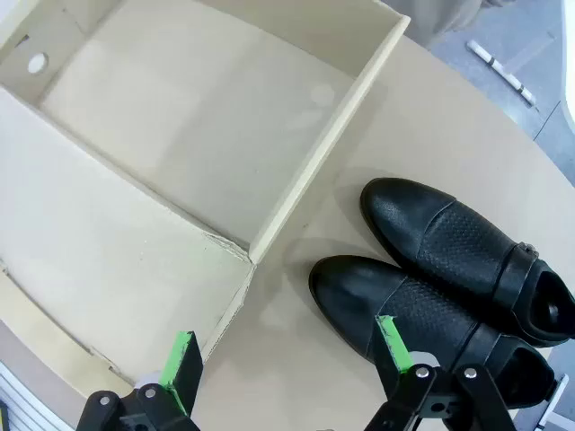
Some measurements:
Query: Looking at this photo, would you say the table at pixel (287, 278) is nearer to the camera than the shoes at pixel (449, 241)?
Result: no
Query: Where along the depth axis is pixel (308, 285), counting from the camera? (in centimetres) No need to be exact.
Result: 26 centimetres
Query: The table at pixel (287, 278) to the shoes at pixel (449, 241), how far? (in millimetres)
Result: 140 millimetres
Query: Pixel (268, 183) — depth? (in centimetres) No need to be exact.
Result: 28 centimetres
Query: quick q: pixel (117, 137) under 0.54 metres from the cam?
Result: yes
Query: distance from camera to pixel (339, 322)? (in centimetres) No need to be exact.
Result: 25 centimetres
